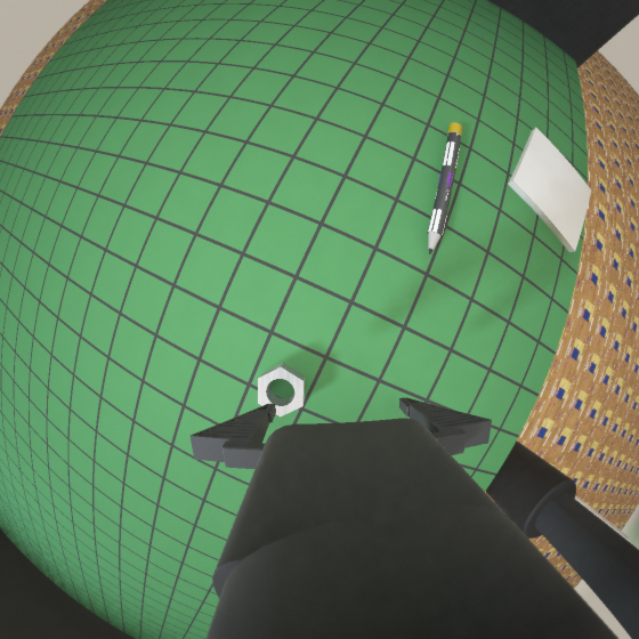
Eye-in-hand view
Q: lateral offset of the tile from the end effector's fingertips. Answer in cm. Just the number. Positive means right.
22.0
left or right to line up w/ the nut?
left
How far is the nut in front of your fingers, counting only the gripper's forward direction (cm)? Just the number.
3.8
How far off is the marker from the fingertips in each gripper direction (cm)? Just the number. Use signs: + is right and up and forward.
8.7, 15.5, 3.3
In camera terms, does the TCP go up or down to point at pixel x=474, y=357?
up
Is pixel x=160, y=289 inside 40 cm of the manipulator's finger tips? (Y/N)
Y
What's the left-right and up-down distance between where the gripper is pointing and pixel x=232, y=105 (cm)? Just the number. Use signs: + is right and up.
-9.1, 24.6
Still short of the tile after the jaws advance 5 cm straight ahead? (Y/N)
N
